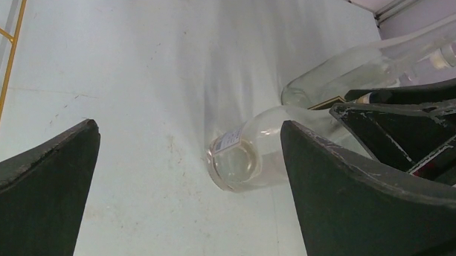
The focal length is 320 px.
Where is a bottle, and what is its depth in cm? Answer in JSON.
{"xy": [372, 64], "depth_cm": 43.9}
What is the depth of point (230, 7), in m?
0.614
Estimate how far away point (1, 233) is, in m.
0.075
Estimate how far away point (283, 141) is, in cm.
14.6
